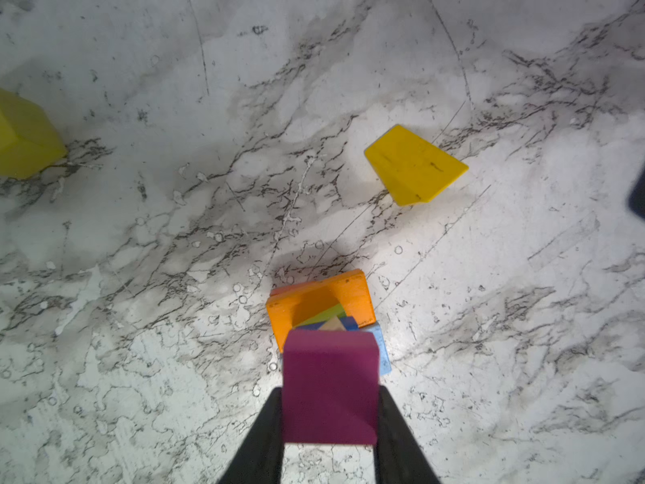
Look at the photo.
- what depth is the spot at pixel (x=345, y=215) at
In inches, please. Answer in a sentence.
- Measured from the camera, the spot at pixel (x=345, y=215) is 7.0 inches away.
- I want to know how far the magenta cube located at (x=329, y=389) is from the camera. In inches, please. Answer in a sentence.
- The range from the camera to the magenta cube located at (x=329, y=389) is 3.2 inches.
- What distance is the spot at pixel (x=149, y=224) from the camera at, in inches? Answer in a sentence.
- The camera sees the spot at pixel (x=149, y=224) at a depth of 6.7 inches.
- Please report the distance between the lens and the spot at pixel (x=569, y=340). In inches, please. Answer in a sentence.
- Along the camera's viewing axis, the spot at pixel (x=569, y=340) is 7.7 inches out.
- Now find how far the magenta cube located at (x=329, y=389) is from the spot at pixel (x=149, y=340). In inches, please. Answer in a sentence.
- In the real scene, the spot at pixel (x=149, y=340) and the magenta cube located at (x=329, y=389) are separated by 5.8 inches, point to point.
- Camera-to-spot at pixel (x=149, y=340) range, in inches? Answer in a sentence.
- The spot at pixel (x=149, y=340) lies at roughly 6.9 inches from the camera.
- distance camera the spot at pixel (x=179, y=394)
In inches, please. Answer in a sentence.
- The estimated depth of the spot at pixel (x=179, y=394) from the camera is 7.0 inches.
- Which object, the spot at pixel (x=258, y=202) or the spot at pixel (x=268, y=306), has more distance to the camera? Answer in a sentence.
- As for the spot at pixel (x=258, y=202) and the spot at pixel (x=268, y=306), the farther away is the spot at pixel (x=258, y=202).
